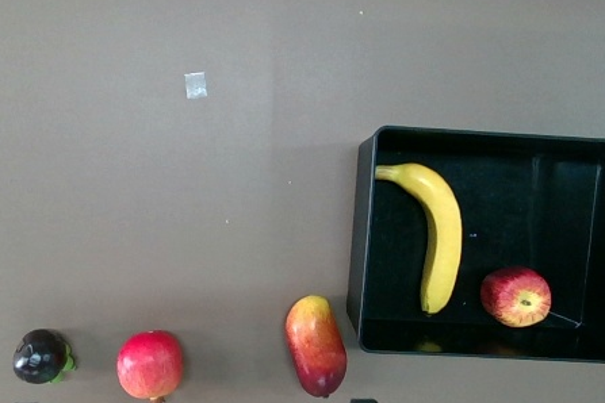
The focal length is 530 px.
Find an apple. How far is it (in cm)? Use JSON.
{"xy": [517, 298], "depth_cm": 59.2}
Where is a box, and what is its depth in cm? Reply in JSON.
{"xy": [578, 188], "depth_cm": 64.7}
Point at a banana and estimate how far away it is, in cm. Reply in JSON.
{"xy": [439, 235], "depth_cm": 61.2}
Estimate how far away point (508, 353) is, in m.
0.571
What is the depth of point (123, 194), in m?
0.639
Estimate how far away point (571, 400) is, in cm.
67.1
